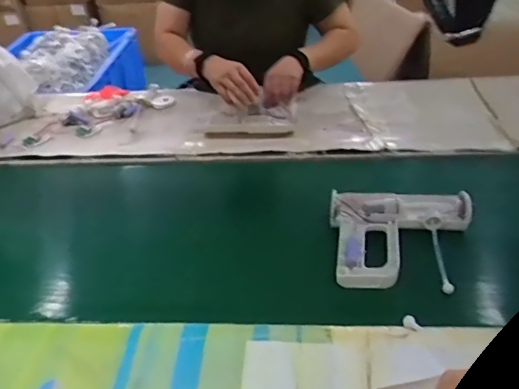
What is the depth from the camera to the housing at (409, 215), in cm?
71.5
